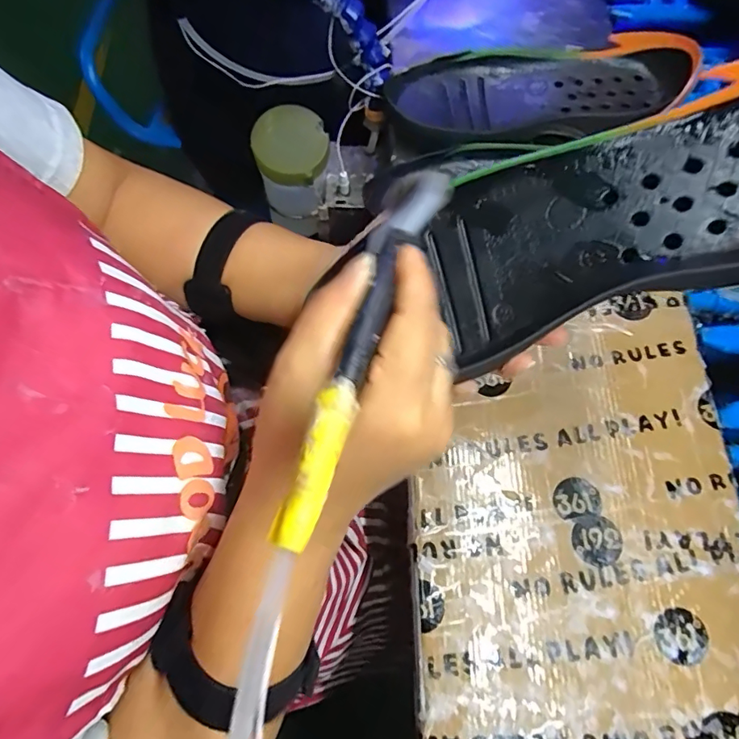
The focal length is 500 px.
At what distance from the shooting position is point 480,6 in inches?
21.57

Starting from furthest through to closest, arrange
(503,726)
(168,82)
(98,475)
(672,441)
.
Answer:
(168,82) → (672,441) → (503,726) → (98,475)

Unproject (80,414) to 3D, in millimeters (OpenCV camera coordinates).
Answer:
(-110, 17, 190)

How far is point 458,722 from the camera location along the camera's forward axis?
0.313 metres

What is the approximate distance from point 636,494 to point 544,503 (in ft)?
0.219

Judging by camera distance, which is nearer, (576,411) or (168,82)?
(576,411)

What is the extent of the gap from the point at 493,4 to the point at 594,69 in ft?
0.519

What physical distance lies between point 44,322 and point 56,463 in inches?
2.22

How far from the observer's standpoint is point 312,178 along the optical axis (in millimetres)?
477

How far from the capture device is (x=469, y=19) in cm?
56.1

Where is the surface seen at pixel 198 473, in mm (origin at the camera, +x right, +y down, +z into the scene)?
(-78, 48, 227)

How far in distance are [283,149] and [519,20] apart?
0.971 ft

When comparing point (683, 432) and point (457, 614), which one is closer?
point (457, 614)

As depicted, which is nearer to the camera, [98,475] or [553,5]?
[98,475]

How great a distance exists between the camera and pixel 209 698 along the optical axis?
214 mm

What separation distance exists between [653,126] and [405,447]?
0.201 m

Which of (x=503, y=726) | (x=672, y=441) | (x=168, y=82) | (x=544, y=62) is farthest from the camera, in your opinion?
(x=168, y=82)

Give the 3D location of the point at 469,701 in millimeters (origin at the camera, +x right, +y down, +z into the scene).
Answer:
(64, 211, 317)

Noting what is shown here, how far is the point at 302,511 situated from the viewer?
0.142m

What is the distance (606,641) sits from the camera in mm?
327

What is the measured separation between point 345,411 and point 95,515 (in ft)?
0.347

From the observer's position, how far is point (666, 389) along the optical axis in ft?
1.264

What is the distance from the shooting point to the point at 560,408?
0.381 m
